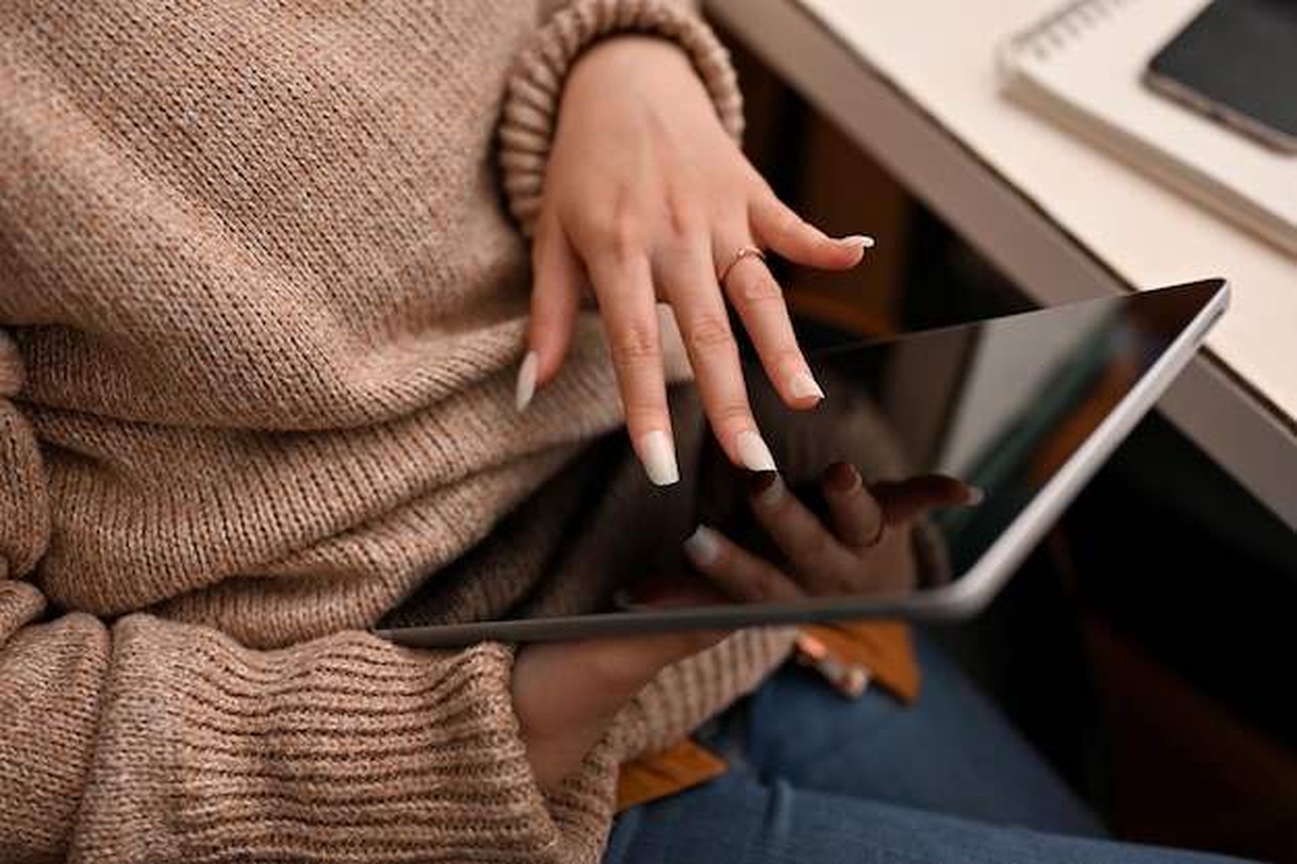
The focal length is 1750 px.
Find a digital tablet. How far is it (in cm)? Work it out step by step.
Location: (972, 434)
Opposite edges: (413, 645), (1227, 303)
Span in pixels = √((1227 - 413)² + (645 - 303)²) = 883 px
Actual span ≈ 31.0 cm
Depth = focal length · actual span / span in pixels = 1750 · 31.0 / 883 = 61.4 cm
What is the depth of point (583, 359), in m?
0.73
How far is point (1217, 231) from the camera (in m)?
0.72
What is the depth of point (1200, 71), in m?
0.76
